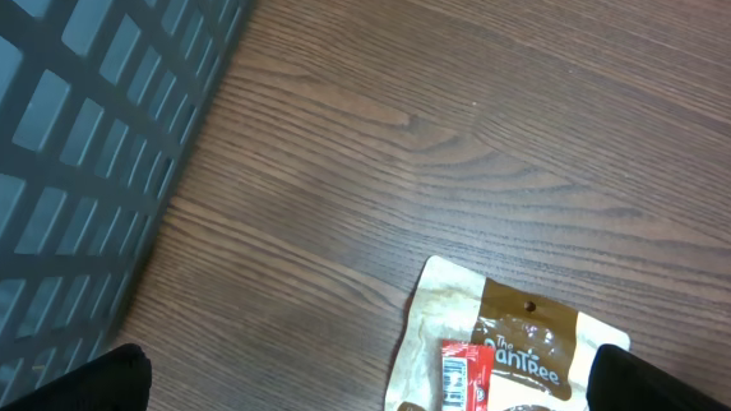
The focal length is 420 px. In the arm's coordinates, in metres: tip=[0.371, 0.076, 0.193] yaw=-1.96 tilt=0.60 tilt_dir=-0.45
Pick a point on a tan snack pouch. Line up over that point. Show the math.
Tan snack pouch: pixel (546, 337)
Spot straight below the gripper: (348, 311)
Gap right in the image ~ 0.134 m
Gap up in the image ~ -0.015 m
Image right, in the arm's axes = (cos(yaw), sin(yaw)) = (cos(-1.96), sin(-1.96)) = (-0.379, -0.925)
Image up, in the arm's axes = (-sin(yaw), cos(yaw)) = (0.925, -0.379)
Move = gap right * image right + gap up * image up = 0.134 * (-0.379, -0.925) + (-0.015) * (0.925, -0.379) = (-0.065, -0.118) m
Goal = tip + move = (0.371, 0.076) + (-0.065, -0.118) = (0.306, -0.042) m
Length of the move = sqrt((-0.065)**2 + (-0.118)**2) = 0.135 m
Lined up before moving (within 0.02 m)? 0.135 >= 0.02, so no
